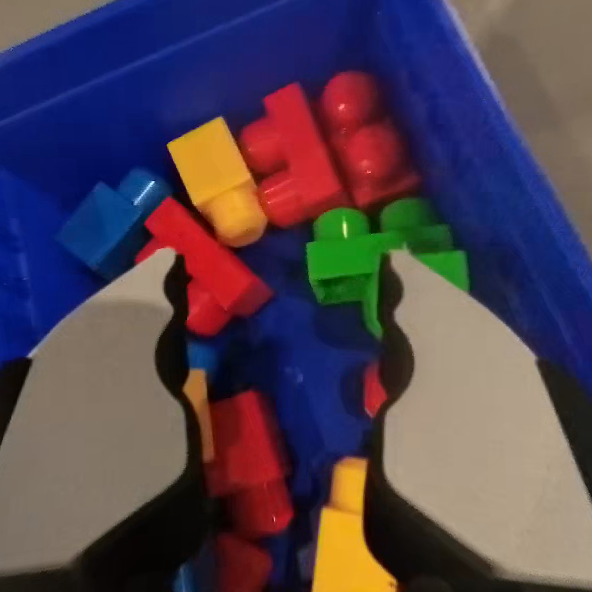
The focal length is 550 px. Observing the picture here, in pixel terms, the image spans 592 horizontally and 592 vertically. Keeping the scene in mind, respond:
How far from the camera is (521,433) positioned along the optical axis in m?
0.080

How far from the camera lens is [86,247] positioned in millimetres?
266

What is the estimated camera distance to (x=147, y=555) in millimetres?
69

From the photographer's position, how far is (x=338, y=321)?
10.61 inches

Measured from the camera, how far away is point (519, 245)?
18.7 cm

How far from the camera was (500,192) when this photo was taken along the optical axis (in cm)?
18.6

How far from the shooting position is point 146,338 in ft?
0.314

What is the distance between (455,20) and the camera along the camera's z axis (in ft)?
0.608
